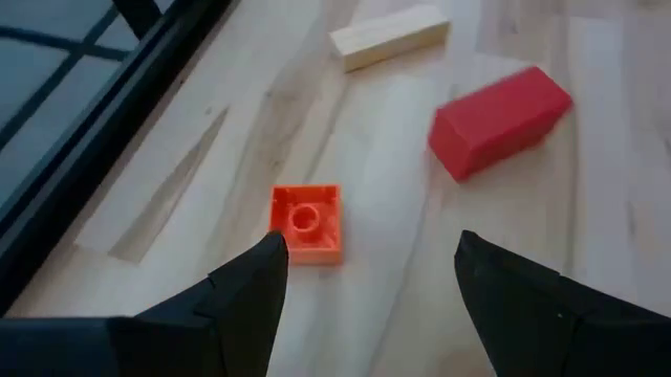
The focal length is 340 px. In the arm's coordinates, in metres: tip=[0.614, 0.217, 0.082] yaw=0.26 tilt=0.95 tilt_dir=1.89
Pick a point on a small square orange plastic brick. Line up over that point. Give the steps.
Small square orange plastic brick: pixel (306, 221)
Going straight down, the gripper lands at: (371, 299)
Error right in the picture ≈ -0.028 m
Error up in the picture ≈ 0.031 m
Picture right, in the arm's axes = (cos(yaw), sin(yaw)) = (cos(0.26), sin(0.26)) = (0.966, 0.257)
Picture up, in the arm's axes = (-sin(yaw), cos(yaw)) = (-0.257, 0.966)
Move = error right × picture right + error up × picture up = -0.028 × (0.966, 0.257) + 0.031 × (-0.257, 0.966) = (-0.035, 0.023) m
Target = tip + move = (0.614, 0.217) + (-0.035, 0.023) = (0.579, 0.240) m
Length of the move = √((-0.035)² + 0.023²) = 0.042 m
Lined up already (within 0.02 m)? 0.042 ≥ 0.02, so no
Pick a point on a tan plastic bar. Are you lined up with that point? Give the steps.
Tan plastic bar: pixel (388, 37)
Going straight down, the gripper lands at: (371, 299)
Error right in the picture ≈ 0.019 m
Error up in the picture ≈ 0.154 m
Picture right, in the arm's axes = (cos(yaw), sin(yaw)) = (cos(0.26), sin(0.26)) = (0.966, 0.257)
Picture up, in the arm's axes = (-sin(yaw), cos(yaw)) = (-0.257, 0.966)
Move = error right × picture right + error up × picture up = 0.019 × (0.966, 0.257) + 0.154 × (-0.257, 0.966) = (-0.021, 0.154) m
Target = tip + move = (0.614, 0.217) + (-0.021, 0.154) = (0.593, 0.371) m
Length of the move = √((-0.021)² + 0.154²) = 0.155 m
Lined up (within 0.02 m)? 0.155 ≥ 0.02, so no
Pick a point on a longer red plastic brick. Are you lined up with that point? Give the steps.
Longer red plastic brick: pixel (500, 120)
Going straight down, the gripper lands at: (371, 299)
Error right in the picture ≈ 0.066 m
Error up in the picture ≈ 0.072 m
Picture right, in the arm's axes = (cos(yaw), sin(yaw)) = (cos(0.26), sin(0.26)) = (0.966, 0.257)
Picture up, in the arm's axes = (-sin(yaw), cos(yaw)) = (-0.257, 0.966)
Move = error right × picture right + error up × picture up = 0.066 × (0.966, 0.257) + 0.072 × (-0.257, 0.966) = (0.045, 0.087) m
Target = tip + move = (0.614, 0.217) + (0.045, 0.087) = (0.659, 0.304) m
Length of the move = √(0.045² + 0.087²) = 0.098 m
Lined up (within 0.02 m)? 0.098 ≥ 0.02, so no
